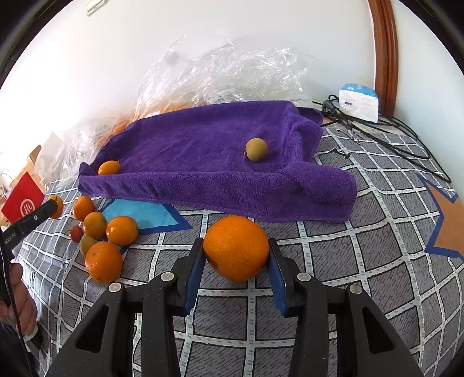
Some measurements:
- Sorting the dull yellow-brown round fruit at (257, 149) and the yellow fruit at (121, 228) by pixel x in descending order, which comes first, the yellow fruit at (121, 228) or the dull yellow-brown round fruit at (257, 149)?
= the dull yellow-brown round fruit
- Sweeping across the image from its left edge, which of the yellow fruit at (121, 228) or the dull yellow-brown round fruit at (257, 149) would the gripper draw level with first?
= the yellow fruit
